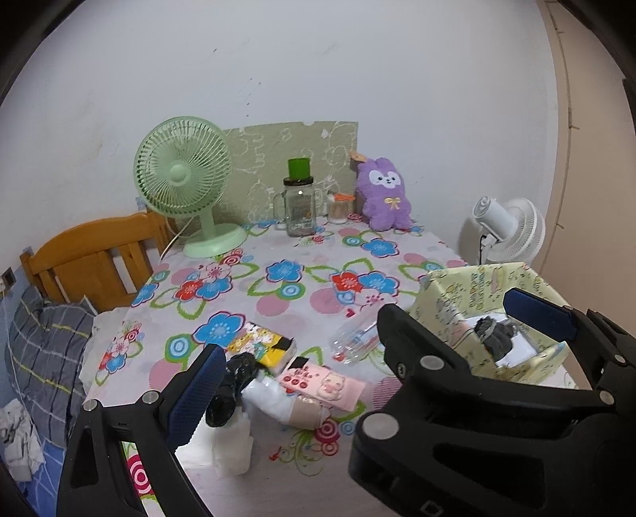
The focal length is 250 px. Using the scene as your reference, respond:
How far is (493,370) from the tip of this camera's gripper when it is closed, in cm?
14.3

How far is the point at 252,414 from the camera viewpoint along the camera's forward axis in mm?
226

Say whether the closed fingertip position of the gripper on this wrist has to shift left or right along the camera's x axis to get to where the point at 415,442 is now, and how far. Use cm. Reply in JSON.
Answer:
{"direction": "right", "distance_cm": 1.9}

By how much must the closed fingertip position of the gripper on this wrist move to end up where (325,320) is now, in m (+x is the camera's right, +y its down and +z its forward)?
(0.008, 0.027, 0.217)

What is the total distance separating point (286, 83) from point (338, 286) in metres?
0.549

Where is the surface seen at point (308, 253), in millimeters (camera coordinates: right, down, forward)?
(-26, -50, 515)

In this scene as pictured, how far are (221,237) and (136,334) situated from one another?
32.1 centimetres

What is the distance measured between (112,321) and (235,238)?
41.1cm

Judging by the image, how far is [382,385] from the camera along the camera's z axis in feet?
0.829

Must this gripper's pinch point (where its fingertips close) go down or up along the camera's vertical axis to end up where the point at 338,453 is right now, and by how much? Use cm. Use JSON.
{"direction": "down", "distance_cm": 13.2}

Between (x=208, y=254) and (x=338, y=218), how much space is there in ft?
1.150

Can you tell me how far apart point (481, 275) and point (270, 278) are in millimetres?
348

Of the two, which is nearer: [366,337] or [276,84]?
[366,337]

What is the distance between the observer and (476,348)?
0.171m

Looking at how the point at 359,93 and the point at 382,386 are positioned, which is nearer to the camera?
the point at 382,386

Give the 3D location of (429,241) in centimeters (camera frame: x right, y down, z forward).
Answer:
(26.7, -8.9, 55.8)

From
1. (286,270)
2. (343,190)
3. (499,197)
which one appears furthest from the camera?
(499,197)

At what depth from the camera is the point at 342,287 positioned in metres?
0.411

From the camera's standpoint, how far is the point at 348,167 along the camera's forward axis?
65.5 cm

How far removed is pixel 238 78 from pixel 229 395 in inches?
27.56

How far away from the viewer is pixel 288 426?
0.215 m

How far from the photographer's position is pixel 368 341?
0.291m

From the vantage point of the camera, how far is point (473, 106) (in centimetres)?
56.9

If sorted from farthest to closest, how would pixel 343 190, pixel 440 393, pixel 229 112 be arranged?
pixel 343 190, pixel 229 112, pixel 440 393

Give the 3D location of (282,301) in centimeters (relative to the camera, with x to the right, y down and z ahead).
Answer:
(-6.0, 3.7, 38.7)

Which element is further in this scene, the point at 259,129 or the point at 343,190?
the point at 343,190

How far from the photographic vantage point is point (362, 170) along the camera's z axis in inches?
24.39
